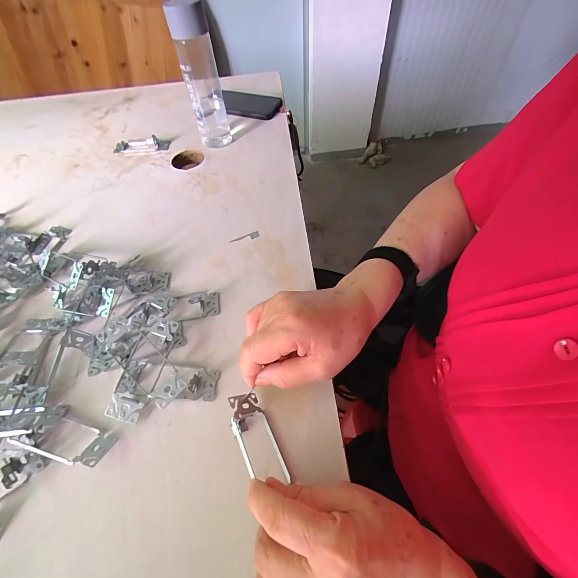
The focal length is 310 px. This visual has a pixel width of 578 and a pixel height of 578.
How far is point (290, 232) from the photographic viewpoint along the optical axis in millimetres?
442

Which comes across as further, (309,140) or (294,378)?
(309,140)

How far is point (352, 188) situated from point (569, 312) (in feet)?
4.781

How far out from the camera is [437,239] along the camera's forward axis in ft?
1.090

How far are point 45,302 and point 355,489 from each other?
0.425 meters

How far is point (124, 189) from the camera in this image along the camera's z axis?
1.702ft

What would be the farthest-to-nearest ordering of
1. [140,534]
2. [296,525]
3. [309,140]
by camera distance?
[309,140] → [140,534] → [296,525]

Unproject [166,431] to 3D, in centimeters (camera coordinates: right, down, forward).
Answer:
(-12.0, 13.9, 29.6)

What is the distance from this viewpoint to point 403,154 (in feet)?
5.337

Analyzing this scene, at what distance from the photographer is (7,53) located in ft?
3.495

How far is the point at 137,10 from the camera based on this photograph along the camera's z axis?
3.552 feet

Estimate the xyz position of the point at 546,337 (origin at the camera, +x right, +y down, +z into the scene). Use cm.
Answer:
(15.6, 2.9, 18.7)

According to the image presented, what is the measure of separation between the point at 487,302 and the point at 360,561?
186 mm

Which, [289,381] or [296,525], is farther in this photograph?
[289,381]

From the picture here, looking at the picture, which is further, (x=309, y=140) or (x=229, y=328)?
(x=309, y=140)

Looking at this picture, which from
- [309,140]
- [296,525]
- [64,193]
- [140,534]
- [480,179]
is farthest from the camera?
[309,140]

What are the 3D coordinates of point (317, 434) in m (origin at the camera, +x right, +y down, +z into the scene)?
(0.027, 0.139, 0.291)

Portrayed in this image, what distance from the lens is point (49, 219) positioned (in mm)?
473

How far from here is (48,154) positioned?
0.584m

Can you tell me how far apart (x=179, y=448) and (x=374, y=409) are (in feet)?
1.090

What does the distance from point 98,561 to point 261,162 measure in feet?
1.749

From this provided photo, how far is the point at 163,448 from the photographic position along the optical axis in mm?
287

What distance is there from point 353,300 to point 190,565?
0.834 feet
